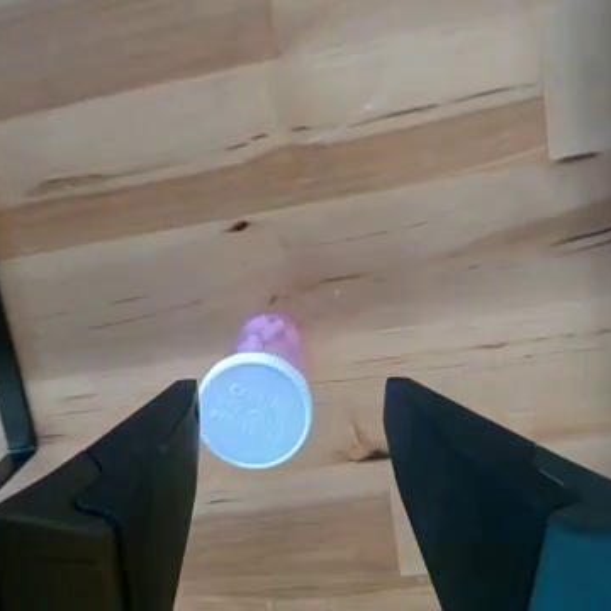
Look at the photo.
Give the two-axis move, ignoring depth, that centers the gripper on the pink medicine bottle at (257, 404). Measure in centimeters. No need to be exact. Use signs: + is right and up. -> -1, -1
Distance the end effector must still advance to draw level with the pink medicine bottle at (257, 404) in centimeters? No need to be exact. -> 1
